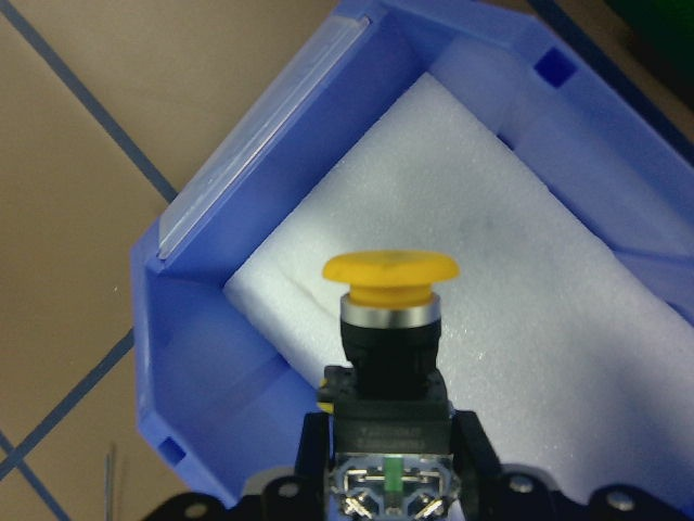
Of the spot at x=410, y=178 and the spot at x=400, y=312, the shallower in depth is the spot at x=400, y=312.
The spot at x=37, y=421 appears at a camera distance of 14.4 in.
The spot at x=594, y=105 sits 5.9 in from the camera.
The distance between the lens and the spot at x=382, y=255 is 6.0 in.
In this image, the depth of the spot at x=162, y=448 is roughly 7.6 in.
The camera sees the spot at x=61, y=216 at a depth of 13.7 in.
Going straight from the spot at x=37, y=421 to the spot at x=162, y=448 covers 9.4 in.
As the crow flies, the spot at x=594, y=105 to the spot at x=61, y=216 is 13.3 in.
